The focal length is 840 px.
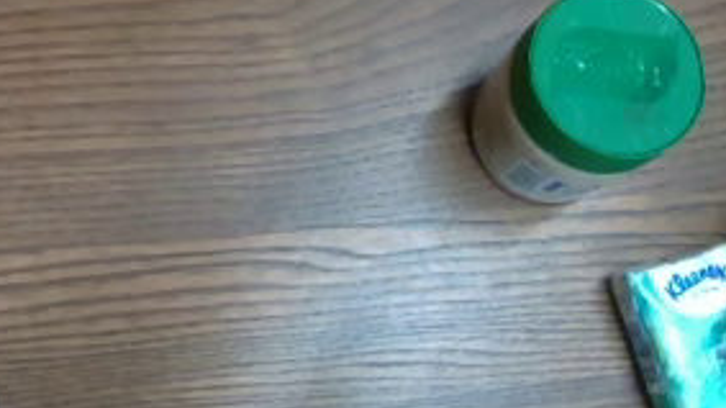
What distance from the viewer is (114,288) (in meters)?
0.336

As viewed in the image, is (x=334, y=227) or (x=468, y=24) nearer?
(x=334, y=227)

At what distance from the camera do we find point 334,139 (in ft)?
1.171

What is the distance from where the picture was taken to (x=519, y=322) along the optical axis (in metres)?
0.352

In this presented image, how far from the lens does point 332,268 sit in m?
0.347

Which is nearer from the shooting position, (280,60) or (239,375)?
(239,375)

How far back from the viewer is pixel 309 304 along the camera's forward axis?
344 mm

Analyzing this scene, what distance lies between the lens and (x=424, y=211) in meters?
0.356

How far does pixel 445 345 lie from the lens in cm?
34.7

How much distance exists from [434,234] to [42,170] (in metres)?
0.163

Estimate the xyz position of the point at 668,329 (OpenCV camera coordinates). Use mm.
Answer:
(119, 49, 329)

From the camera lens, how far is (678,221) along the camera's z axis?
1.206ft

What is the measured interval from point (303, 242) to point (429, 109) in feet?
0.262

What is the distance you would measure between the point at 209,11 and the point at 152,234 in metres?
0.100

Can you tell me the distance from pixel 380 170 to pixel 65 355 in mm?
145

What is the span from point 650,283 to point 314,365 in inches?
5.41

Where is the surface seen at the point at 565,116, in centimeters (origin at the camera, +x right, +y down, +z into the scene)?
(6.9, -3.0, 28.0)

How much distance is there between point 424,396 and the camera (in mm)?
342

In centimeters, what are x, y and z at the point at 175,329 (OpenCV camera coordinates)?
(-7.4, 4.9, 33.6)

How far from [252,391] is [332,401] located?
3.1 centimetres
